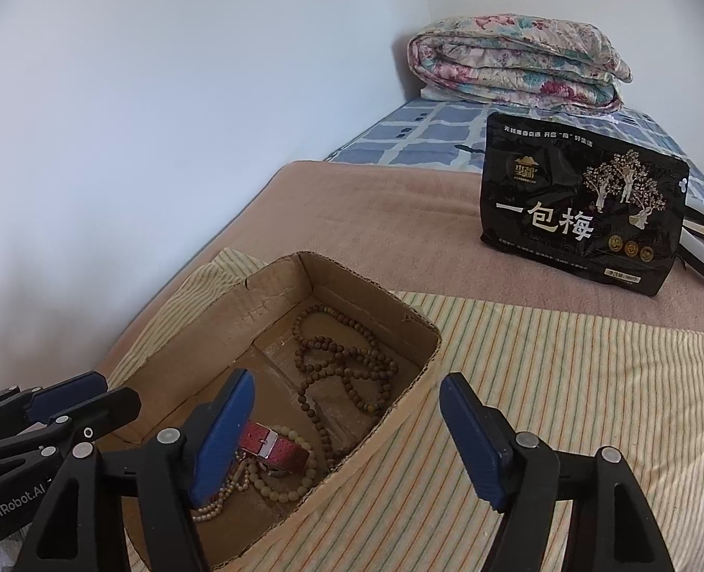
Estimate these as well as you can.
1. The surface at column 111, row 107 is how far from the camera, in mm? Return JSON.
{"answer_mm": 278}
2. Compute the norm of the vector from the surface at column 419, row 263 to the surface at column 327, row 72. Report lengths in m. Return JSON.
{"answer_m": 0.557}
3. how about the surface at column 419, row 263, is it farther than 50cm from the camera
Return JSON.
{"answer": false}
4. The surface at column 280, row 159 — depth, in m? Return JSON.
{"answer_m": 0.580}
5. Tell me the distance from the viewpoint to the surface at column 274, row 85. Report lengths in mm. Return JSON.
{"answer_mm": 509}
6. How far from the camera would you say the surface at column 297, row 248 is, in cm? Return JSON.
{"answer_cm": 40.9}
